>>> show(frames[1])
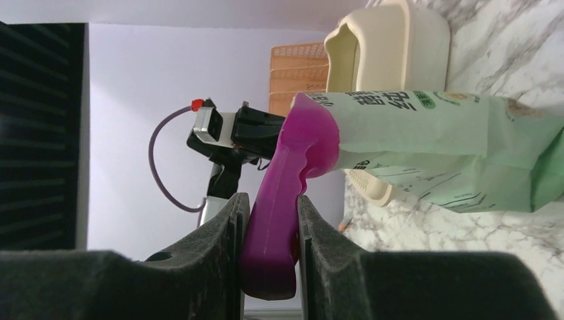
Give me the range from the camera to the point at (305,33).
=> Approximately 106.4 centimeters
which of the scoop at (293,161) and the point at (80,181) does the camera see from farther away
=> The point at (80,181)
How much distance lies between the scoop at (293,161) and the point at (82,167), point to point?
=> Approximately 316.3 centimeters
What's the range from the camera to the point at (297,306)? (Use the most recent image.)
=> Approximately 103.5 centimeters
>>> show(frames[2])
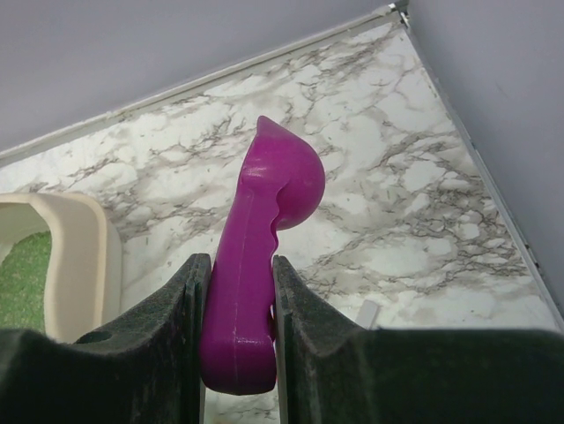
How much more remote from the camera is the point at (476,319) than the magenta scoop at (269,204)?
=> Approximately 30.3 centimeters
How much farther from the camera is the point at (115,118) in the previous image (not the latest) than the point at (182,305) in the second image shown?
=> 93.6 centimeters
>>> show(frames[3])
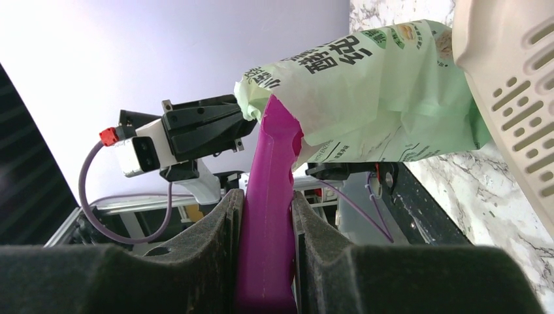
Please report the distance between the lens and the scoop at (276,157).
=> Approximately 14.9 centimeters
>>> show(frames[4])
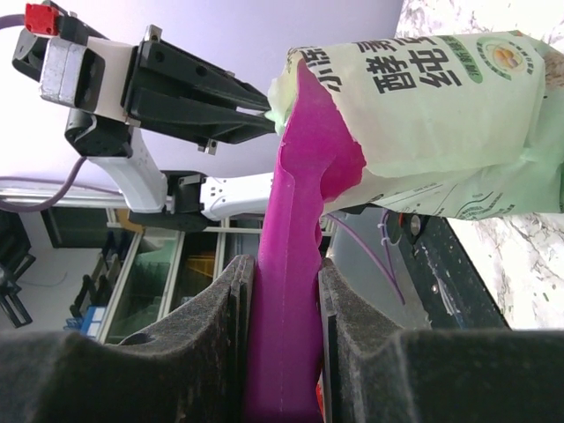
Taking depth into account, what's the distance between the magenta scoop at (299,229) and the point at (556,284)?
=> Approximately 28.3 centimeters
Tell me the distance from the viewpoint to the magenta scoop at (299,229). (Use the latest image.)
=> Approximately 13.3 centimeters
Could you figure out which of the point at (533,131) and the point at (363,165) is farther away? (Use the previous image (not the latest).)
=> The point at (363,165)
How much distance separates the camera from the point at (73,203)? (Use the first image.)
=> Approximately 264.2 centimeters
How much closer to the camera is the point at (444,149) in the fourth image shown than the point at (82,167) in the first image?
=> 247.0 centimeters
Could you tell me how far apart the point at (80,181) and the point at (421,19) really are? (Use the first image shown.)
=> Approximately 310.5 centimeters
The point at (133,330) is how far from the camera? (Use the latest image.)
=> Approximately 240.0 centimeters
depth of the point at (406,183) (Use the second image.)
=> Approximately 54.7 centimeters
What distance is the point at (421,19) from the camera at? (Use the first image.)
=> Approximately 42.5 centimeters
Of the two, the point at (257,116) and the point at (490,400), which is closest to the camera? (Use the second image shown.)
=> The point at (490,400)
